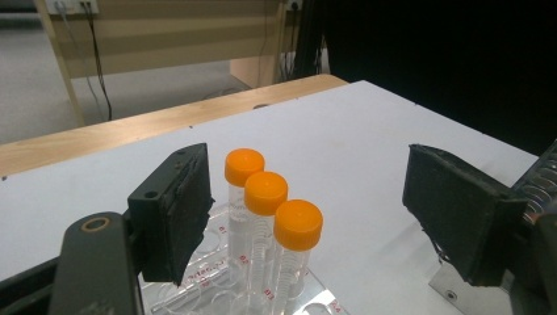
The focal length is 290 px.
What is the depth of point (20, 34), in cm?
273.4
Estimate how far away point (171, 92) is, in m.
2.039
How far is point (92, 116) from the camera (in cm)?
157.2
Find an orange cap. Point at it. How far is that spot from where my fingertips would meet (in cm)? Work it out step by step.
Where the fingertips would meet: at (303, 162), depth ≈ 11.2 cm
Orange cap: at (298, 217), depth ≈ 12.2 cm
Forward = object depth - fingertip depth = 12.2 - 11.2 = 1.0 cm
Right of the fingertips ≈ -0.1 cm
Down from the fingertips ≈ 2.4 cm
Straight-line distance = √(forward² + right² + down²) = √(1.0² + (-0.1)² + 2.4²) = 2.6 cm
